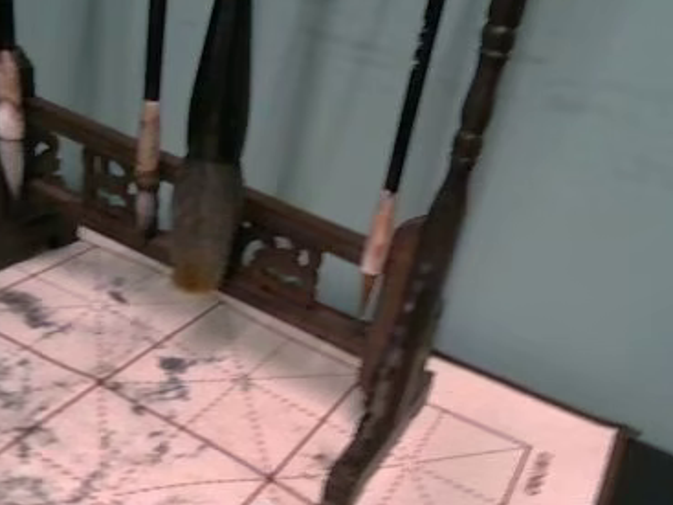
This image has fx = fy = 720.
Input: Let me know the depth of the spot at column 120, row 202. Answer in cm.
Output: Approximately 38.9 cm.
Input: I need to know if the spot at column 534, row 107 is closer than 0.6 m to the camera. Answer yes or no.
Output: yes
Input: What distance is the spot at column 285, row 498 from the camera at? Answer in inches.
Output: Its depth is about 12.4 in.
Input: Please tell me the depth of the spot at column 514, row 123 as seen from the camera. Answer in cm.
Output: I'd say 38.0 cm.
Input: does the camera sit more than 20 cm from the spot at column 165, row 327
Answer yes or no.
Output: yes
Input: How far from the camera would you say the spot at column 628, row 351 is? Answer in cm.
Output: Estimated at 39.5 cm.
